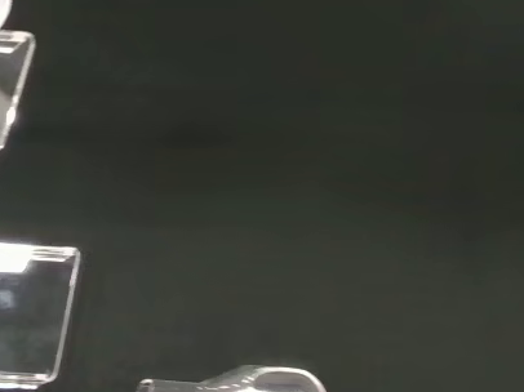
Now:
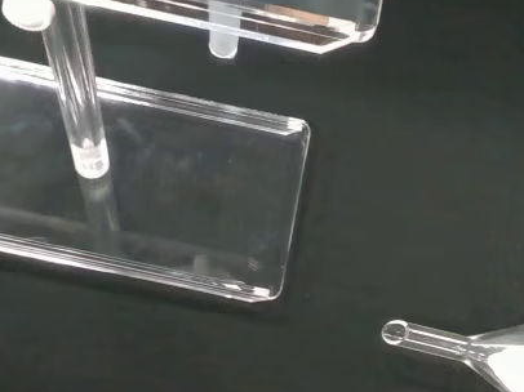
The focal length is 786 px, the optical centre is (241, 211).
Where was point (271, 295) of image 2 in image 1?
[48, 378]
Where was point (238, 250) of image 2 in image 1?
[22, 349]
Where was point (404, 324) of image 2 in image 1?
[151, 381]
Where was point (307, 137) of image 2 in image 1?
[78, 259]
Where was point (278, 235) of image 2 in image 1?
[55, 333]
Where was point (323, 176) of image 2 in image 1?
[92, 285]
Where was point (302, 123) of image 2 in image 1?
[74, 250]
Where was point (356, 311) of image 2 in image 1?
[119, 381]
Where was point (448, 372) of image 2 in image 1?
out of view
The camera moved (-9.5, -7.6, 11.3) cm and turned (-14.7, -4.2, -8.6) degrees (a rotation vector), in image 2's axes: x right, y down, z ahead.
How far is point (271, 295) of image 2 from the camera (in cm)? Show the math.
Match in image 1: (48, 378)
Lens distortion: small
Without the rotation = (48, 378) rotated by (14.7, 4.2, 8.6) degrees = (104, 148)
Disparity in x = 104 - 271 = -167 px
Pixels from centre = 104 - 241 = -137 px
Depth = (focal length × move right - pixels from centre × move ahead) / disparity = (786 × (-9.5) - (-137) × 11.3) / (-167) = (-7467 - (-1548.1)) / (-167) = -5918.9 / (-167) = 35.4 cm
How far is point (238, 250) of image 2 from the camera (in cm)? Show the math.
Match in image 1: (22, 349)
Lens distortion: small
Without the rotation = (22, 349) rotated by (14.7, 4.2, 8.6) degrees = (82, 117)
Disparity in x = 82 - 238 = -156 px
Pixels from centre = 82 - 241 = -159 px
Depth = (focal length × move right - pixels from centre × move ahead) / disparity = (786 × (-9.5) - (-159) × 11.3) / (-156) = (-7467 - (-1796.7)) / (-156) = -5670.3 / (-156) = 36.3 cm
